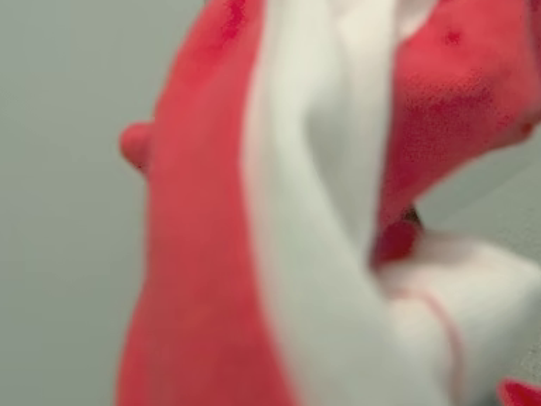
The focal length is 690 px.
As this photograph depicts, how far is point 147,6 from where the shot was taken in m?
0.69

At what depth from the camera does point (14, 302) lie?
67.7 cm

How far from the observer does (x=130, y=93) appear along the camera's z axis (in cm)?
70.2

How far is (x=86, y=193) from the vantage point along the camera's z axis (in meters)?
0.70

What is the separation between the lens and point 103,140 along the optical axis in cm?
69.5

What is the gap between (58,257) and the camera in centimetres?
69.7

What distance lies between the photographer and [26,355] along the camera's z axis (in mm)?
700

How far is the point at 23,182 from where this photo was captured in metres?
0.65

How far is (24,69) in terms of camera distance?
0.62 meters
